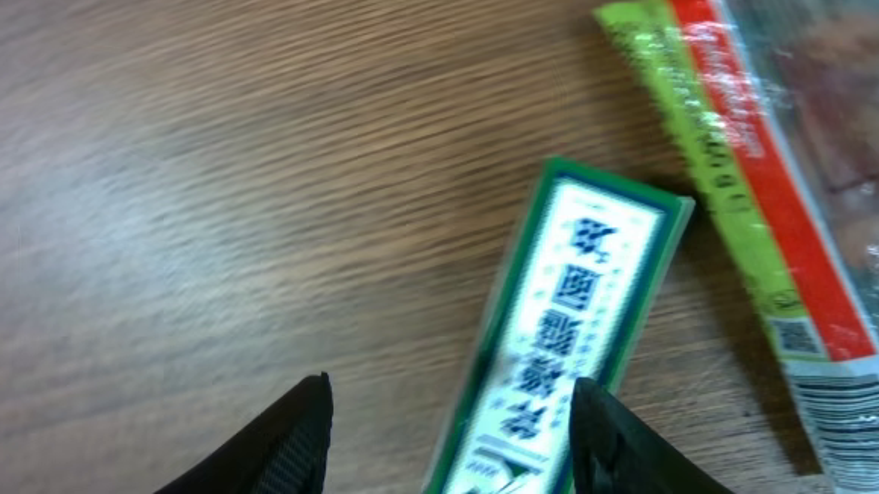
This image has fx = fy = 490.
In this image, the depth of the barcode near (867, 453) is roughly 11 cm.
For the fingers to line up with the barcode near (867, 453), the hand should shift 10 cm right.
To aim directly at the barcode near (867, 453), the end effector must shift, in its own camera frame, down.
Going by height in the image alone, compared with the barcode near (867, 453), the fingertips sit higher.
